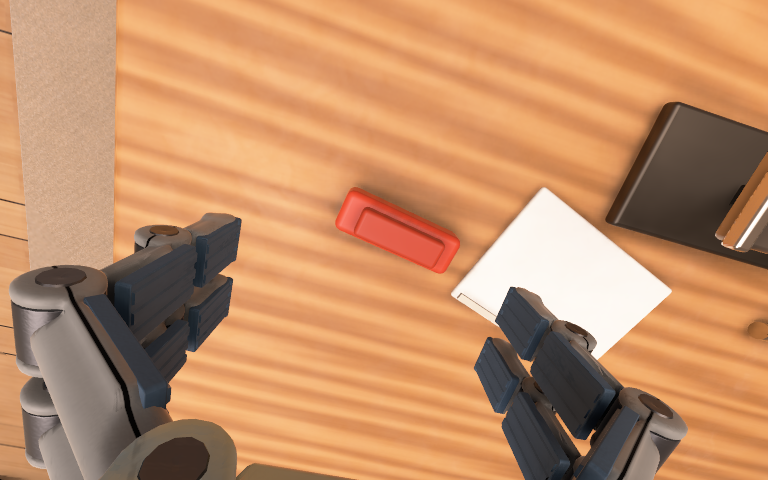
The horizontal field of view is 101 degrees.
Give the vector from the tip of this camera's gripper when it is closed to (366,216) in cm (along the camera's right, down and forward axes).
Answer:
(-1.0, -5.0, 15.5)

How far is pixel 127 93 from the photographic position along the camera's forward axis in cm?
30.8

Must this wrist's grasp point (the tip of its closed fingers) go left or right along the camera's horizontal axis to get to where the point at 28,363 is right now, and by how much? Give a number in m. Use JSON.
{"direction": "left", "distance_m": 0.067}

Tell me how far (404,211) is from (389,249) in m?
0.046

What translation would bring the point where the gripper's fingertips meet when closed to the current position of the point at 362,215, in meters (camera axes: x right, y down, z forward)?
(-0.013, -0.051, 0.156)

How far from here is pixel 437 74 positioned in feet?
1.015

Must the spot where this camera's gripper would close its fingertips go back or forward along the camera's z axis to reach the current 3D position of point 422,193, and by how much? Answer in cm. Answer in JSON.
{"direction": "forward", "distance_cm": 20.1}

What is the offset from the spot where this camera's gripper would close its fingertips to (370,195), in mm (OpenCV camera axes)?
(-7, -73, 179)

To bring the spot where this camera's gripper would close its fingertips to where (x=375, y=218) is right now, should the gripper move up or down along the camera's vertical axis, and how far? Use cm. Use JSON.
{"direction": "up", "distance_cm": 4.8}

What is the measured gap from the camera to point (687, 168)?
1.072 ft

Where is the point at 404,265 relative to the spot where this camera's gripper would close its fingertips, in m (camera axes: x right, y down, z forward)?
(0.031, 0.003, 0.228)

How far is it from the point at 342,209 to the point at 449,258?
122 millimetres

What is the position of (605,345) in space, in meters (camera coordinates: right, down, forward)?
(0.283, 0.135, 0.408)

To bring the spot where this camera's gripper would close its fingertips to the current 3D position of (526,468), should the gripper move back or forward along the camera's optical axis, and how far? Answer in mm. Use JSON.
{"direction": "back", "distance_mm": 38}

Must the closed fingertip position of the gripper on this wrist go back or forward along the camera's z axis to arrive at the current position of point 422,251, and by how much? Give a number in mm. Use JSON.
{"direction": "forward", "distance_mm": 168}

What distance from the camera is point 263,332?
39.9 cm

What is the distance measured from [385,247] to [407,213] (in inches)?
1.77

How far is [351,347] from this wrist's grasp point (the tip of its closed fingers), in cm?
28.7

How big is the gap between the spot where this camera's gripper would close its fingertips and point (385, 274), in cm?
23.1

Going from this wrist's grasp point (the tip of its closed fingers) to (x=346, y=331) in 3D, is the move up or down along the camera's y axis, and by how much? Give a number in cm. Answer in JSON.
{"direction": "down", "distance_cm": 8.8}
